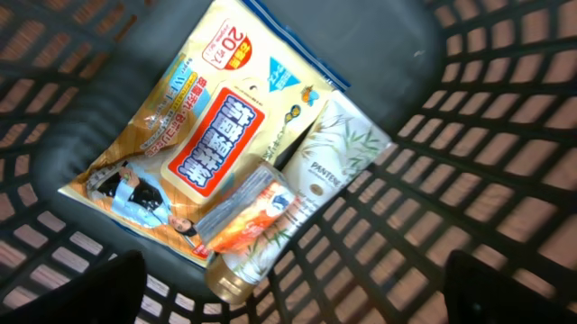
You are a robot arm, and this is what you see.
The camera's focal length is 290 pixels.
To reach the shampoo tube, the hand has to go right.
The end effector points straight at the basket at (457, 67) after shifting 15.5 cm to the right and 3.4 cm up.
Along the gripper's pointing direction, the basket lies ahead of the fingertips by 20.9 cm.
